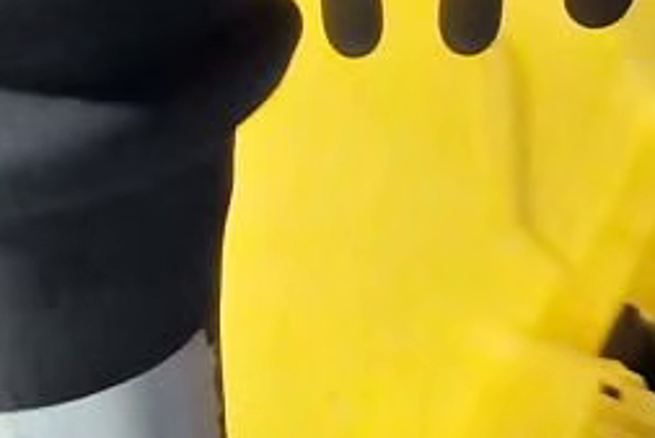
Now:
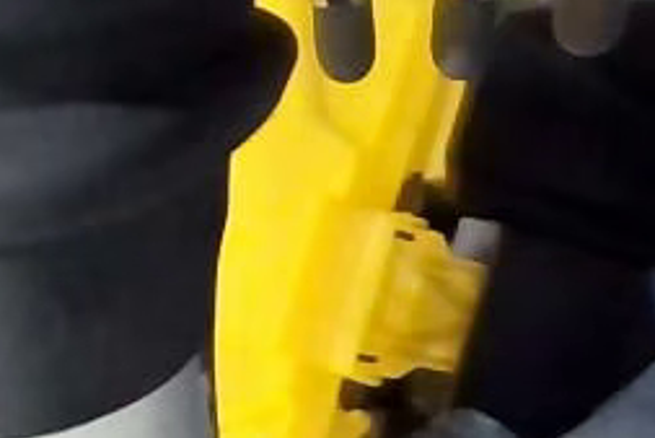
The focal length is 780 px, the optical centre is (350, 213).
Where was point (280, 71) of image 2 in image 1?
on the gripper
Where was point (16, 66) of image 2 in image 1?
on the gripper
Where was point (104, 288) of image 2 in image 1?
on the gripper
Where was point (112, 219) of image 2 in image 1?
on the gripper
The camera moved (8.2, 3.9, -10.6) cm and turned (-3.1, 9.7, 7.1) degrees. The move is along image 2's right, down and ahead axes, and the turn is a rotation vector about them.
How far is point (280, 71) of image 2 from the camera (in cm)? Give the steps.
Match in image 1: it moves with the camera, so can't triangulate
Depth by eye ~ 6.7 cm
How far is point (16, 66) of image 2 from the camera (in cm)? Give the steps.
Match in image 1: it moves with the camera, so can't triangulate
Depth by eye ~ 5.2 cm
